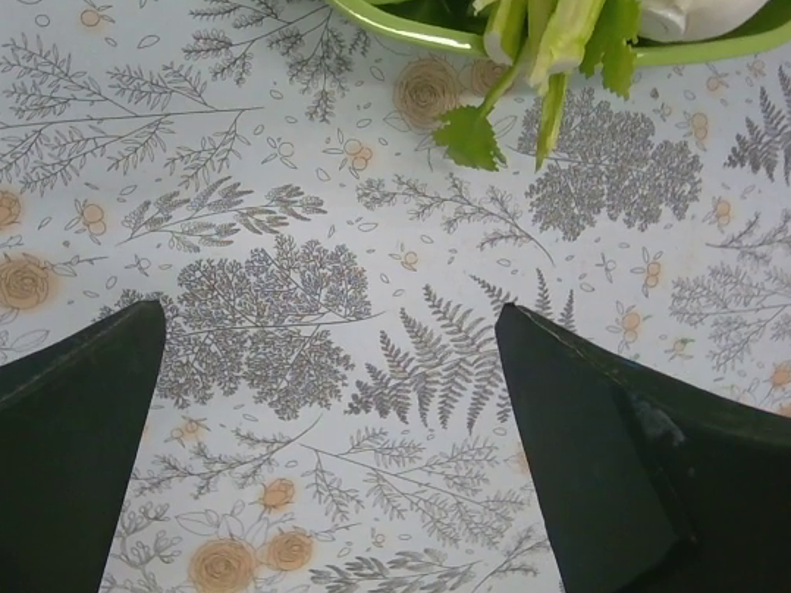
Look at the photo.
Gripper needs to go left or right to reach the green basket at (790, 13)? right
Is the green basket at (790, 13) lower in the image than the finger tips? no
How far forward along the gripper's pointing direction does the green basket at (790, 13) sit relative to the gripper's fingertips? 6.9in
